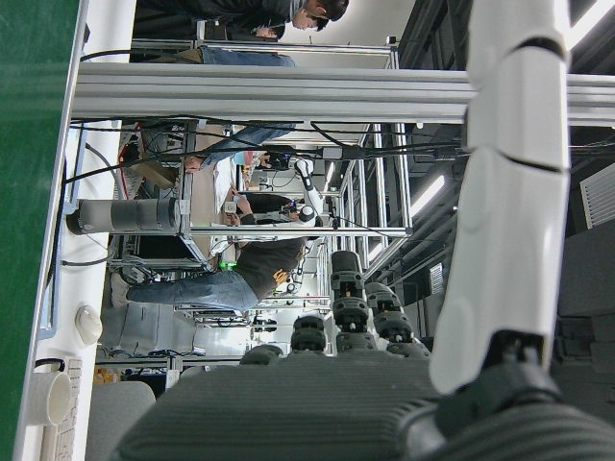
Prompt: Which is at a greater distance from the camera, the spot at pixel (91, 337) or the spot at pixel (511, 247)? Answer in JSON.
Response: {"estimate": "spot at pixel (91, 337)"}

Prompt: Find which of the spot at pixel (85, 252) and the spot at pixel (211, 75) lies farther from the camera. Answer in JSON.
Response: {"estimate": "spot at pixel (85, 252)"}

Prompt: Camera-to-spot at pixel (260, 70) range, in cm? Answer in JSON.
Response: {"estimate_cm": 53.4}

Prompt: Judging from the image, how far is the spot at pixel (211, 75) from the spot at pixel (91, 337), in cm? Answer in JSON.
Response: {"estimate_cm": 71.6}

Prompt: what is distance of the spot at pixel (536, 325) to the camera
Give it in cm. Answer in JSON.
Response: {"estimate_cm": 7.4}

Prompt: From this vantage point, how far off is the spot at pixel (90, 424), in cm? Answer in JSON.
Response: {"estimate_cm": 112.2}

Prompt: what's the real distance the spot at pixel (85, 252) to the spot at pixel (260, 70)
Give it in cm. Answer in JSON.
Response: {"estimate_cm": 67.5}

